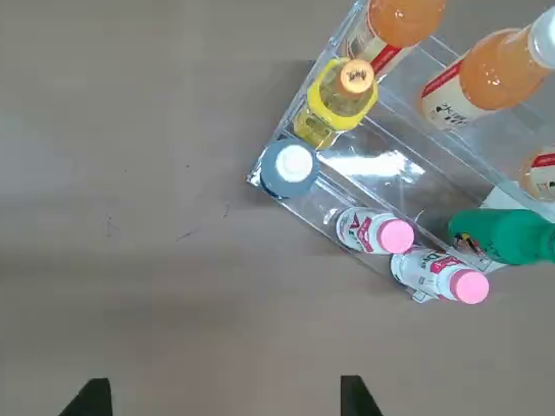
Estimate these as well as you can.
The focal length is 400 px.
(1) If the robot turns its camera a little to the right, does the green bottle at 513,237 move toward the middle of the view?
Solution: yes
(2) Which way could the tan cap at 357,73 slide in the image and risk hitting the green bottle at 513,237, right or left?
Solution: right
